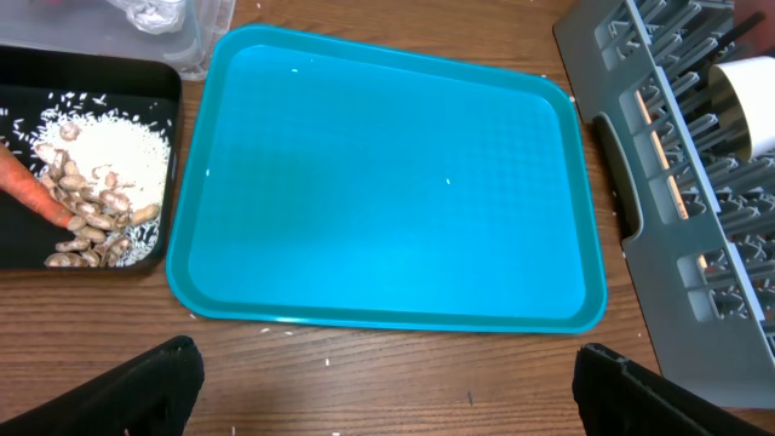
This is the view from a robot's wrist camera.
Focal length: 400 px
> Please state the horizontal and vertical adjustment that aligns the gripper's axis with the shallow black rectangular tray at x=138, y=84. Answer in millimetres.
The gripper should go 227 mm to the left and 27 mm up.
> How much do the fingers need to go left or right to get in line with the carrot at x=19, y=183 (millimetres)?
285 mm to the left, approximately.
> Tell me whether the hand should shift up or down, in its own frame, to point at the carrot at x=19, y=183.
To aim directly at the carrot at x=19, y=183, the end effector must shift, in its own frame, down.
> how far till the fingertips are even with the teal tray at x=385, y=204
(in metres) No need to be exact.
Estimated 0.28 m.
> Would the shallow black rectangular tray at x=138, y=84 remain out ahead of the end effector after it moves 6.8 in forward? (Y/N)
Y
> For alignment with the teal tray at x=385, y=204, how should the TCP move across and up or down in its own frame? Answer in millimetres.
The alignment correction needed for the teal tray at x=385, y=204 in the gripper's own frame is 3 mm to the left and 85 mm down.
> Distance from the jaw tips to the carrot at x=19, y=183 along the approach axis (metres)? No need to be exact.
Approx. 0.21 m.
